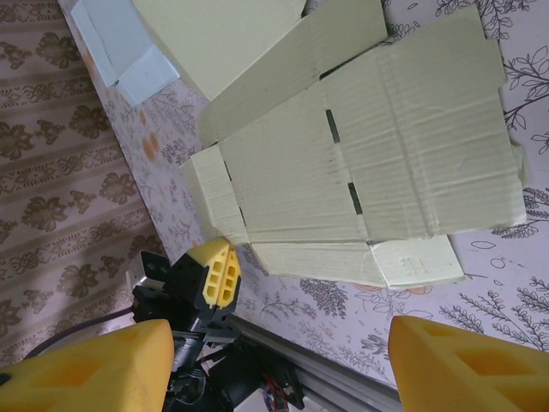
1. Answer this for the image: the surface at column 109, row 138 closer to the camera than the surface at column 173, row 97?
no
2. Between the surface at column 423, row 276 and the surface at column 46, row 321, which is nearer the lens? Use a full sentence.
Between the surface at column 46, row 321 and the surface at column 423, row 276, the one more in the foreground is the surface at column 423, row 276.
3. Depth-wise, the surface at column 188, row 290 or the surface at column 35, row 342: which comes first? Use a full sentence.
Of the surface at column 188, row 290 and the surface at column 35, row 342, the shallower in depth is the surface at column 188, row 290.
